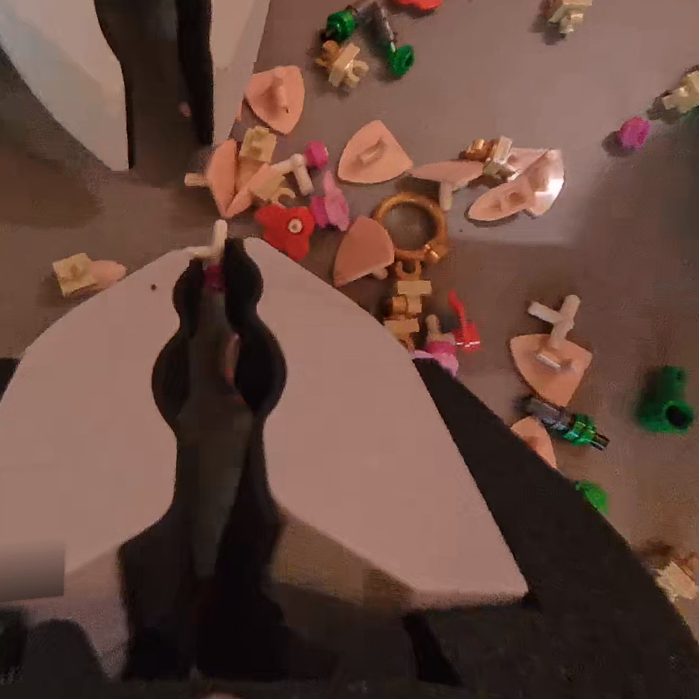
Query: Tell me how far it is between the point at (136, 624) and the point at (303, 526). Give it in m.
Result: 0.024 metres
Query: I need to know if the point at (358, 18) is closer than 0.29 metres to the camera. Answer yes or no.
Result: yes
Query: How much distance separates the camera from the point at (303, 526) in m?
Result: 0.071 metres
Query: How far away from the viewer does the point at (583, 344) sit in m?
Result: 0.171 metres
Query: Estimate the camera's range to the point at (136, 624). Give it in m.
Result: 0.073 metres
